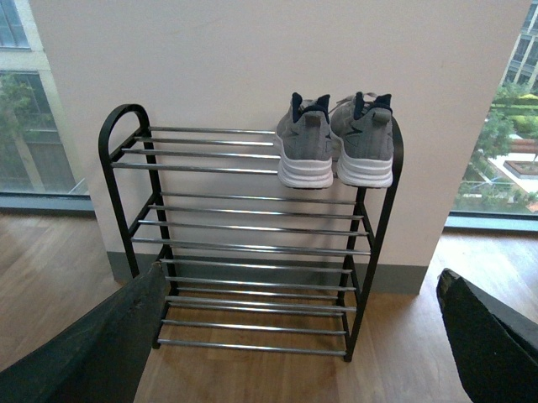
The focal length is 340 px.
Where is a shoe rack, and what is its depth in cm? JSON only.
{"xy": [299, 294], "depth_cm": 92.6}
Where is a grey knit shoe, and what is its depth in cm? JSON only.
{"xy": [303, 130], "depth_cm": 45.9}
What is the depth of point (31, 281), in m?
1.01
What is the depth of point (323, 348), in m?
0.80
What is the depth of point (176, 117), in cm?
67.7
